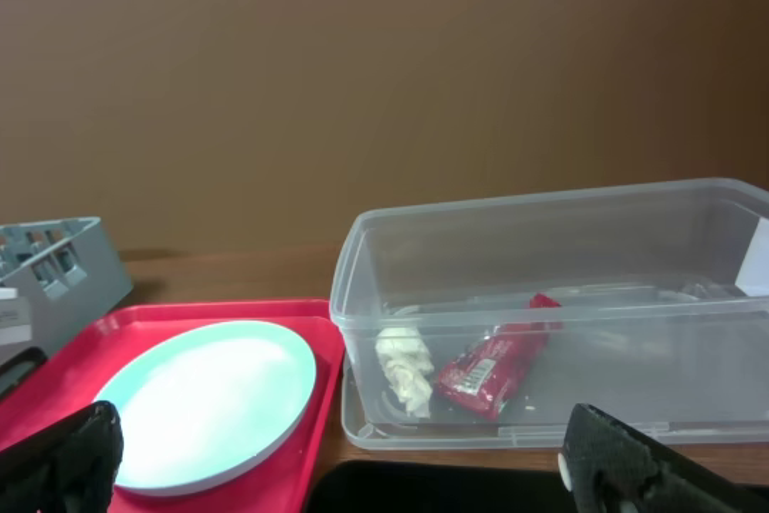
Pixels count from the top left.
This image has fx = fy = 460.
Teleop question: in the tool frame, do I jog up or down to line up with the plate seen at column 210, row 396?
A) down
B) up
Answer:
A)
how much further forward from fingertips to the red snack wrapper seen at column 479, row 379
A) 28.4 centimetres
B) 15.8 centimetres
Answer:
B)
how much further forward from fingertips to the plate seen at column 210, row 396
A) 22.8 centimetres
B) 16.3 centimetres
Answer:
A)
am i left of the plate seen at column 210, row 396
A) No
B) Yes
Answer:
A)
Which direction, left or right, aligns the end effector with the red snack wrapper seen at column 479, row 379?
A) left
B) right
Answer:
B)
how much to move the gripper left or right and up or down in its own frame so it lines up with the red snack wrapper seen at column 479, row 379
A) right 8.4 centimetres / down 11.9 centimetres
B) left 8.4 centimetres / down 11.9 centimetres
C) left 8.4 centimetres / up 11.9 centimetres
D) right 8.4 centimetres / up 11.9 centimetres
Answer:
A)
